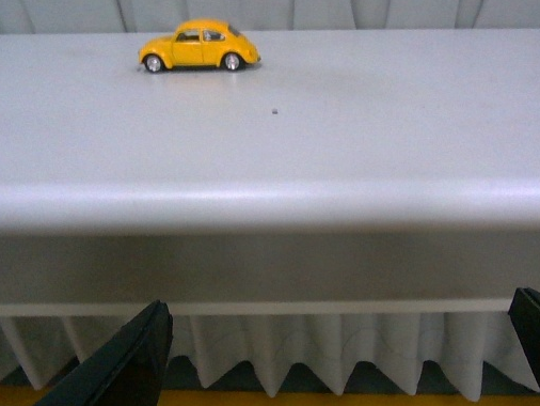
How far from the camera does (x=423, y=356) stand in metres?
0.862

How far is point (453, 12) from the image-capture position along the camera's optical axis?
0.544 meters

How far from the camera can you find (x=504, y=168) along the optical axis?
0.253m

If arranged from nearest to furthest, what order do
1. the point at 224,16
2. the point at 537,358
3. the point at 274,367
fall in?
the point at 537,358 < the point at 224,16 < the point at 274,367

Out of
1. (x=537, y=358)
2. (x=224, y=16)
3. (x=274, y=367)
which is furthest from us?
(x=274, y=367)

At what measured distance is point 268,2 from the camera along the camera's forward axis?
54.3cm

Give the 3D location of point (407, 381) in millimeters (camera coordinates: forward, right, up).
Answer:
(846, 280, -365)

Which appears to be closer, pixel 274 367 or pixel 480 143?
pixel 480 143

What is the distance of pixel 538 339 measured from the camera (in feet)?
0.284

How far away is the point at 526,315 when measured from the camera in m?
0.090

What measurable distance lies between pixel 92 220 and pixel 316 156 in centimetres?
14.0

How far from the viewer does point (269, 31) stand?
583mm

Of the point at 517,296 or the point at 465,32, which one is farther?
the point at 465,32

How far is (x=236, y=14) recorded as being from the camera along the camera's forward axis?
54.8 cm

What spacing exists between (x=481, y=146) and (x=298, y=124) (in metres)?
0.131

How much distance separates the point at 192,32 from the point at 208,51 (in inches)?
1.18

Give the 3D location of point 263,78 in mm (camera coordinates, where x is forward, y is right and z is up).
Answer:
(442, -7, 129)

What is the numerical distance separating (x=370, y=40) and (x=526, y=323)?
0.537m

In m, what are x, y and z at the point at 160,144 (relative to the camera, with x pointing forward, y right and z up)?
(0.301, -0.076, 0.041)

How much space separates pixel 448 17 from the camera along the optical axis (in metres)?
0.545

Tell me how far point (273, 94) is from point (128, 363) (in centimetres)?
34.3

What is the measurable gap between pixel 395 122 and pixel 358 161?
7.4cm

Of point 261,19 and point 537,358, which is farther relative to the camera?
point 261,19
